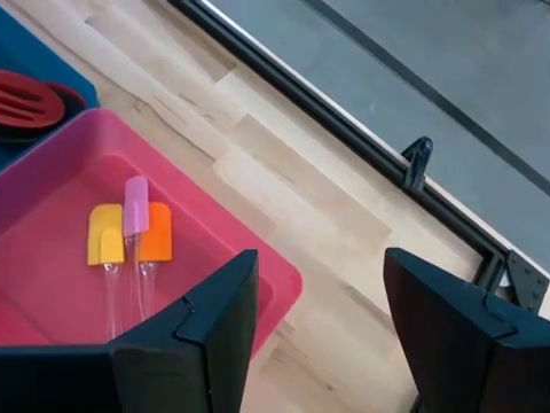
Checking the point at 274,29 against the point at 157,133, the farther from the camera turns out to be the point at 274,29.
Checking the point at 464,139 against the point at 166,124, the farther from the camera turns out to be the point at 464,139.
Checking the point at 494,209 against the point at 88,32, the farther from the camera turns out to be the point at 494,209.
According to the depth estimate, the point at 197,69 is 45.8 centimetres from the camera.
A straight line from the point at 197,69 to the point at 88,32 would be 13.1 centimetres long.
